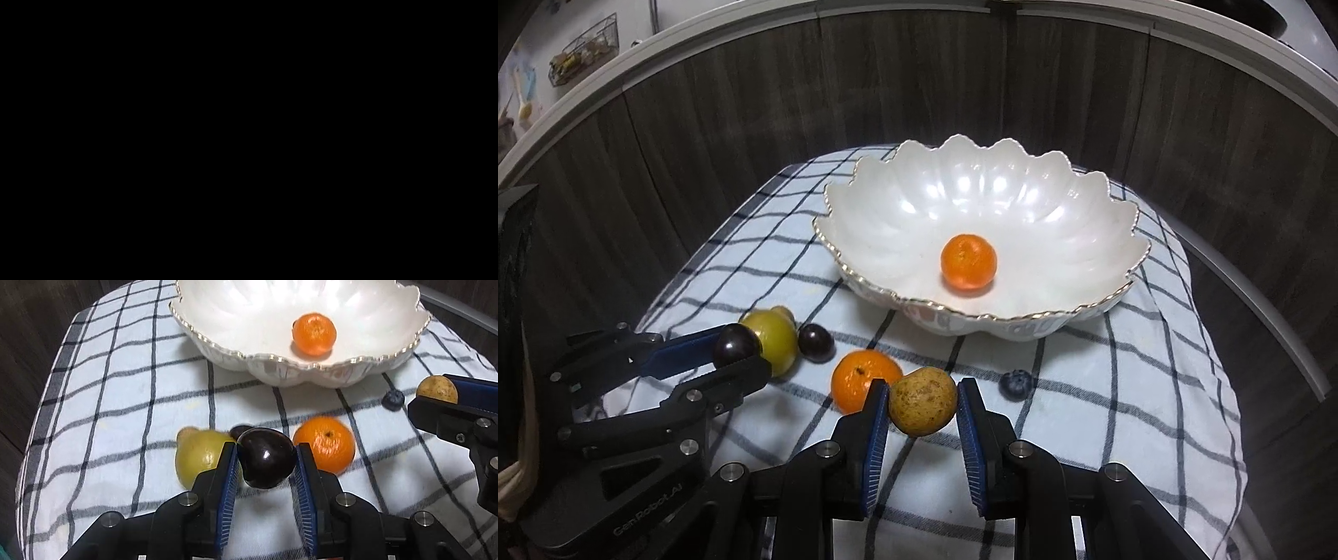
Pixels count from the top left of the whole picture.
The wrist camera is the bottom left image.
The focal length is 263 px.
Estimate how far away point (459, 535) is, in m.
0.136
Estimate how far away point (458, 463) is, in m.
0.182
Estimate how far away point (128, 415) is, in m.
0.225
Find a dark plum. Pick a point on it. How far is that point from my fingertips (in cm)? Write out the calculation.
Where the fingertips would meet: pixel (265, 452), depth ≈ 13.1 cm
Dark plum: pixel (266, 456), depth ≈ 10.8 cm
Forward = object depth - fingertip depth = 10.8 - 13.1 = -2.3 cm
Right of the fingertips ≈ 0.0 cm
Down from the fingertips ≈ -0.4 cm
Straight-line distance = √(forward² + right² + down²) = √((-2.3)² + 0.0² + (-0.4)²) = 2.3 cm
